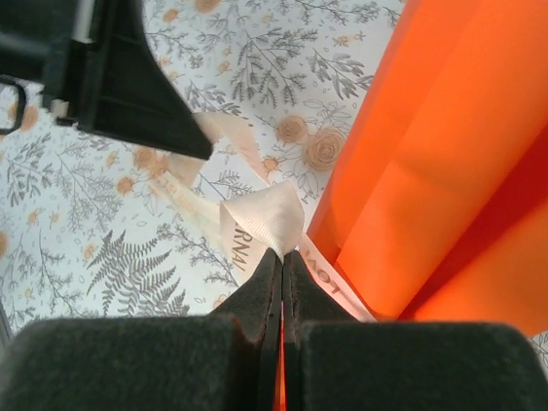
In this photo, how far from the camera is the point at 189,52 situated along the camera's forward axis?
0.444 m

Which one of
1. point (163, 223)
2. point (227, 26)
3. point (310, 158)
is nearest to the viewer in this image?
point (310, 158)

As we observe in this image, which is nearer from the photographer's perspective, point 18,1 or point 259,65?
point 18,1

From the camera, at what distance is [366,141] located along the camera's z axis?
237mm

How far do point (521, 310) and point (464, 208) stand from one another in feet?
0.189

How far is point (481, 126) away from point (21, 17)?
249 millimetres

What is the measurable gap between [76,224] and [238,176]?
0.698ft

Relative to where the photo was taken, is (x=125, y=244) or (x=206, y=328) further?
(x=125, y=244)

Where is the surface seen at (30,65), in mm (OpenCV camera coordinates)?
(-140, -81, 225)

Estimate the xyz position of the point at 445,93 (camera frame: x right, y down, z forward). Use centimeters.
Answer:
(8.1, -5.3, 17.8)

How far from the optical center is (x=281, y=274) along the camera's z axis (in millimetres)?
116

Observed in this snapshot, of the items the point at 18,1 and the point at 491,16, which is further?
the point at 18,1

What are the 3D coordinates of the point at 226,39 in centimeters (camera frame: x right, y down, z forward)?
(-5.2, -18.3, 42.4)

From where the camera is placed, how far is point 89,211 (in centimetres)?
43.9

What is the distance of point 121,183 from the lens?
0.430 meters

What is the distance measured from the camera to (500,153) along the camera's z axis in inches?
7.23

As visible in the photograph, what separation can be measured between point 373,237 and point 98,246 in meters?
0.323

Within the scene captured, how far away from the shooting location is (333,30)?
0.366m

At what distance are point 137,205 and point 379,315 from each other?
29.0 cm

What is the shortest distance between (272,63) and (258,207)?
29.0 centimetres

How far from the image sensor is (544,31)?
166 mm

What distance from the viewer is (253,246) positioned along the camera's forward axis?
14.4 centimetres

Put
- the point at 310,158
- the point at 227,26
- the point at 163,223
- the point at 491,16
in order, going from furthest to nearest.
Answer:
1. the point at 227,26
2. the point at 163,223
3. the point at 310,158
4. the point at 491,16
